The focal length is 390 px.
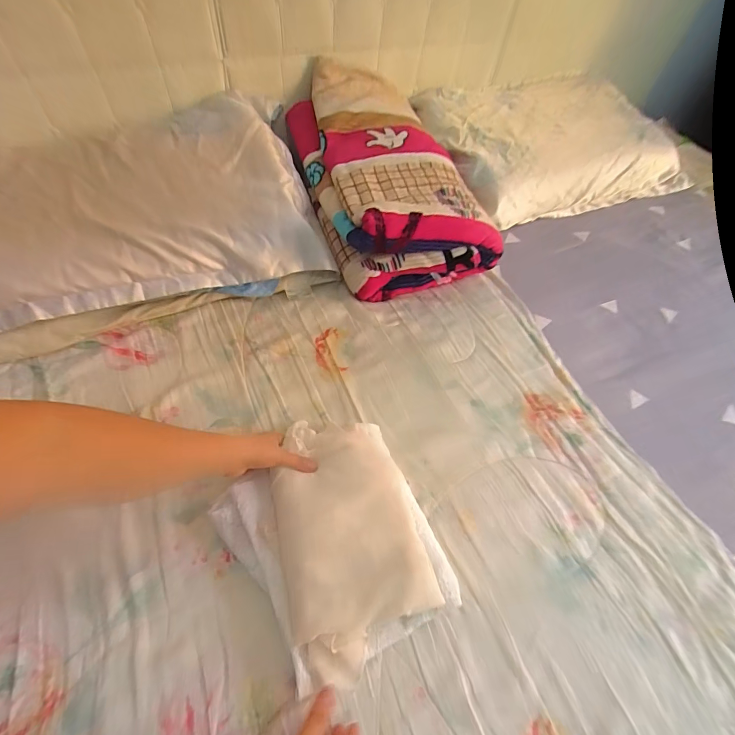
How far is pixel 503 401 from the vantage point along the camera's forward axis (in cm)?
67.9

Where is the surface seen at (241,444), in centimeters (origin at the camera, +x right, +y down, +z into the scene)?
(-15.6, 9.5, 48.3)

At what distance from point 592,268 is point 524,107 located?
0.48 m

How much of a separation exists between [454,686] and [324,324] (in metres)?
0.57

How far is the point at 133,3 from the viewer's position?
650 millimetres

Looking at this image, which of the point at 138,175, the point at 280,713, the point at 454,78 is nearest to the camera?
the point at 280,713

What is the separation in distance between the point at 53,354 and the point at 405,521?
0.64m

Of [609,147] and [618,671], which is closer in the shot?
[618,671]

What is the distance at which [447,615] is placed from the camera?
494 mm

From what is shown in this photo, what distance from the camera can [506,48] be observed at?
1.10 metres

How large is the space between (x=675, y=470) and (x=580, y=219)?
0.65 m

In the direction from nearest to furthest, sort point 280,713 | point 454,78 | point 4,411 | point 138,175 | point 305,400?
point 4,411, point 280,713, point 305,400, point 138,175, point 454,78

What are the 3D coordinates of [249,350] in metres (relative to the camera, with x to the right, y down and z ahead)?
(-0.213, -0.031, 0.706)

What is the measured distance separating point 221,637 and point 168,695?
7.0cm

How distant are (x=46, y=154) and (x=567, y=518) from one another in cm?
109.5

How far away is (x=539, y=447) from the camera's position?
637 mm

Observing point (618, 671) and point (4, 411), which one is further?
point (618, 671)

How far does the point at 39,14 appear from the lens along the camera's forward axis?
25.33 inches

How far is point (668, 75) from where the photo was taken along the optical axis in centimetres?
128.5

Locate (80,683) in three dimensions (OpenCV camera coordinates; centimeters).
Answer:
(-31.9, 35.0, 43.4)

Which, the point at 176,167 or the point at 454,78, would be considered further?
the point at 454,78

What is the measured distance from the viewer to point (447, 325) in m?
0.76

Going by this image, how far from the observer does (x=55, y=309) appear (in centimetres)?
62.6
